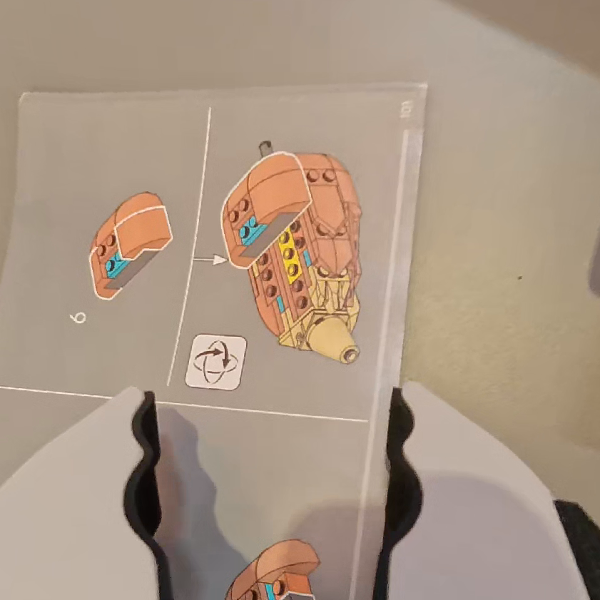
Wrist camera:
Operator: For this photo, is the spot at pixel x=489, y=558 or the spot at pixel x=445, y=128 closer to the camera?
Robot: spot at pixel x=489, y=558
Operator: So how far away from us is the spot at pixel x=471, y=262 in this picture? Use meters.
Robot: 0.164
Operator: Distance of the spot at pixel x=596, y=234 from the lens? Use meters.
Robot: 0.160
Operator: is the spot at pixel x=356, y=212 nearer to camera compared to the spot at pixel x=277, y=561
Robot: Nope
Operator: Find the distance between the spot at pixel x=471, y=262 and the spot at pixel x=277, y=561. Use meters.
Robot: 0.095
